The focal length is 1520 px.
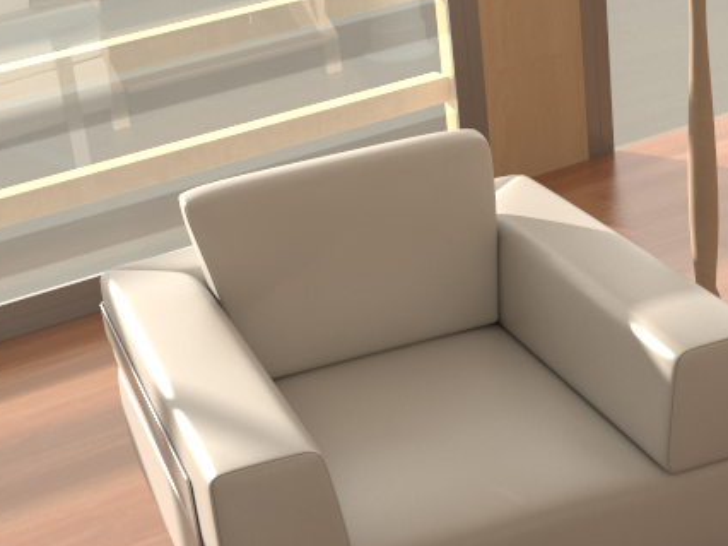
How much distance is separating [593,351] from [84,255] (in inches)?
77.0

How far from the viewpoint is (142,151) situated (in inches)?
160

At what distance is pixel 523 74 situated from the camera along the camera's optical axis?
15.1 ft

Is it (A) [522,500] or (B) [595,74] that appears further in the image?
(B) [595,74]

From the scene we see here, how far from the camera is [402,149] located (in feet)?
9.08

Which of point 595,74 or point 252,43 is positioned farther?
point 595,74

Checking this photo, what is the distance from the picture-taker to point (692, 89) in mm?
2709

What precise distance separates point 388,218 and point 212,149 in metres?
1.53

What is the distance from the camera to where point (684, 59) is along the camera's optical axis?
491 cm

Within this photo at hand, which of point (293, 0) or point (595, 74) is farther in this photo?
point (595, 74)

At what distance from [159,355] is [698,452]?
2.81ft

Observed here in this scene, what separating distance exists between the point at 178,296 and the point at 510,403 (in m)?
0.61

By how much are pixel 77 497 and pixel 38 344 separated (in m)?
0.85

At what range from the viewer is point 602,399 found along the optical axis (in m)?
2.48

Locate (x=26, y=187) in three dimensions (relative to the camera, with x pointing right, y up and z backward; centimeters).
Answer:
(-88, 22, -393)

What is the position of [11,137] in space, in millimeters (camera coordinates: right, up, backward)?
(-910, 348, -3875)

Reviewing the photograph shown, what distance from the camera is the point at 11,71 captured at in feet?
12.6

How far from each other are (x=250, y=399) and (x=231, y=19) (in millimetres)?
2034

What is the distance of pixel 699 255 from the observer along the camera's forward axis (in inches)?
111

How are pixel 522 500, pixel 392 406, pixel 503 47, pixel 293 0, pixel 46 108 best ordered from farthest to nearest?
pixel 503 47
pixel 293 0
pixel 46 108
pixel 392 406
pixel 522 500

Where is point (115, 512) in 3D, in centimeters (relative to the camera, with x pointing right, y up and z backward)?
(-52, -50, -313)

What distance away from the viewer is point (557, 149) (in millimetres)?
4748

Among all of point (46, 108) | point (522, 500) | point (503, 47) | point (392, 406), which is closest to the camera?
point (522, 500)
